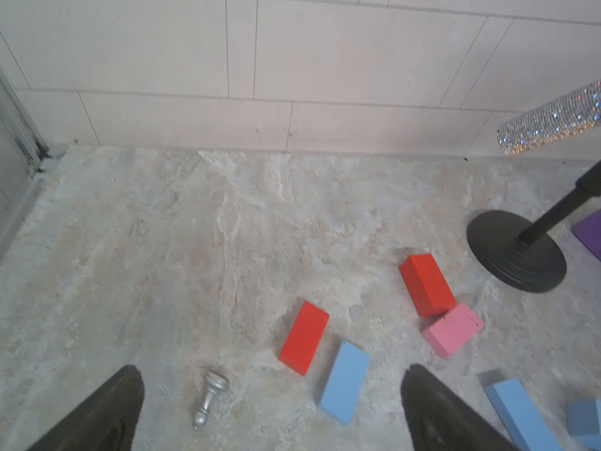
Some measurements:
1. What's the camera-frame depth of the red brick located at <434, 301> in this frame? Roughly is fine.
29cm.
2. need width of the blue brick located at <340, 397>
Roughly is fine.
3cm.
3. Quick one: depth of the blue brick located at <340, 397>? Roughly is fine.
25cm.
